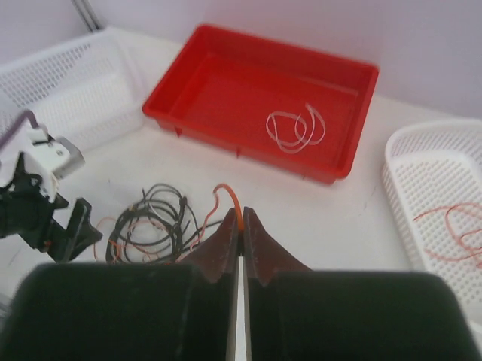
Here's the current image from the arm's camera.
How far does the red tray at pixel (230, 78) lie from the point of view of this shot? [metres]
0.74 m
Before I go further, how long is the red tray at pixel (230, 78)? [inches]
17 in
